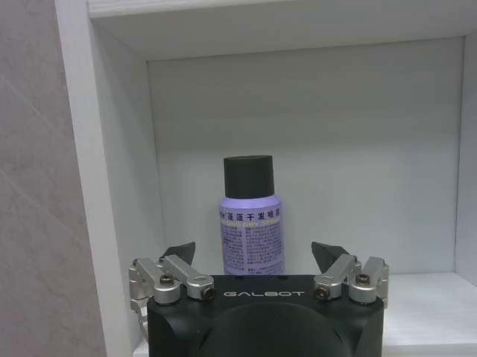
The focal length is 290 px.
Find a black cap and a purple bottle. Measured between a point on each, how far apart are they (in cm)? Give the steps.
Black cap: at (249, 174), depth ≈ 18.9 cm
Purple bottle: at (250, 207), depth ≈ 18.9 cm
Gap in the image plane ≈ 2.2 cm
Depth gap = 18.9 - 18.9 = 0.0 cm
Straight-line distance = √(gap in the image plane² + depth gap²) = √(2.2² + 0.0²) = 2.2 cm
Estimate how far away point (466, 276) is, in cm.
25.4
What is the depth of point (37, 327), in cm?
30.6
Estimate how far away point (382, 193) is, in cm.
26.3
